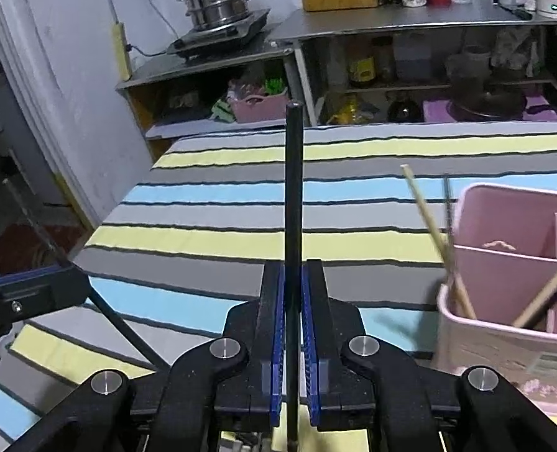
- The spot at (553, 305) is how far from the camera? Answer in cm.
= 18.7
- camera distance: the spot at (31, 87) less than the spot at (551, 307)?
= Nope.
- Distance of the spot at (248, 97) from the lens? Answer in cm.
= 131.0
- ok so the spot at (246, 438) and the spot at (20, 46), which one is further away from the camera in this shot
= spot at (20, 46)
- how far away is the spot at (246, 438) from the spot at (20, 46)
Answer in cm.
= 135.4
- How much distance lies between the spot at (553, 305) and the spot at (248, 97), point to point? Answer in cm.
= 126.5
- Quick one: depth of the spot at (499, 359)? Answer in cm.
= 20.7
